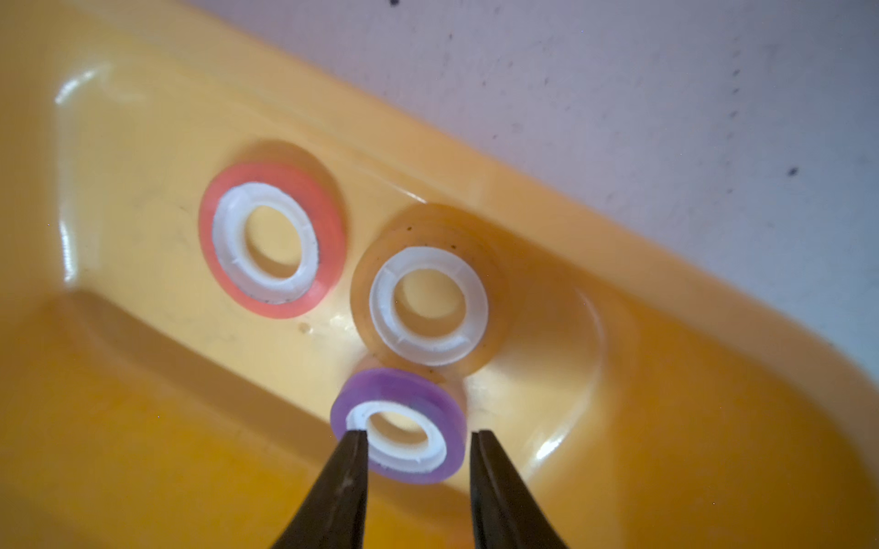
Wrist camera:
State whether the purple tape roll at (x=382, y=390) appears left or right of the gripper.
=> Left!
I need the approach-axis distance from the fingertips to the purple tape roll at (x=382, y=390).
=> About 0.7 inches along the axis.
